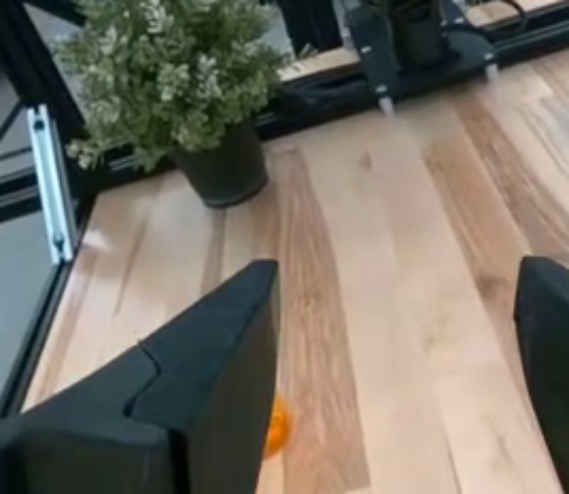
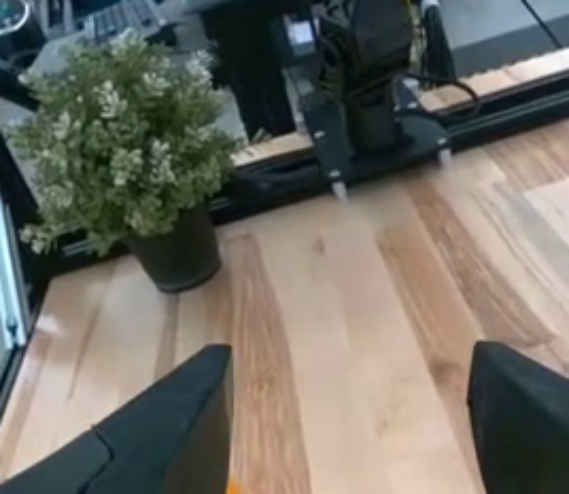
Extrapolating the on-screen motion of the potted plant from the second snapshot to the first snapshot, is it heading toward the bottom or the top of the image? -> The top.
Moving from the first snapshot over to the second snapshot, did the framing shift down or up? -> Up.
